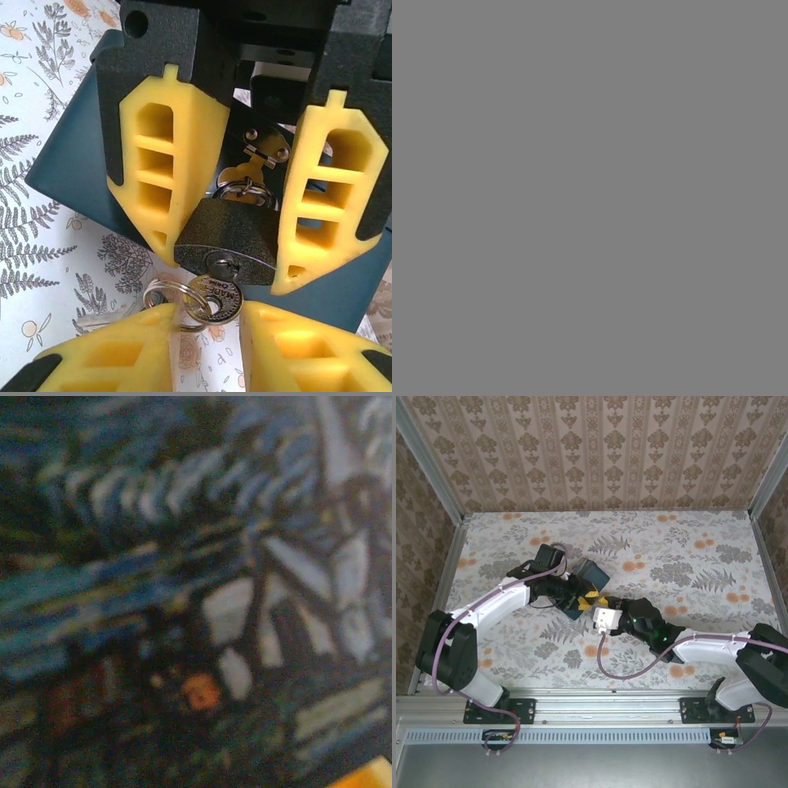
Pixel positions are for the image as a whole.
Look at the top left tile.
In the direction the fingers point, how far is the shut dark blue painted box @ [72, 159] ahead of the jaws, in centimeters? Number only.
5.2
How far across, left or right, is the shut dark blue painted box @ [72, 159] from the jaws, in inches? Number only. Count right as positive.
-2.1
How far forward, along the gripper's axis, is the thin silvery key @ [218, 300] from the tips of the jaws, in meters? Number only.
0.009
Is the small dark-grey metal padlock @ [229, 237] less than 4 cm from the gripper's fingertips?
Yes.
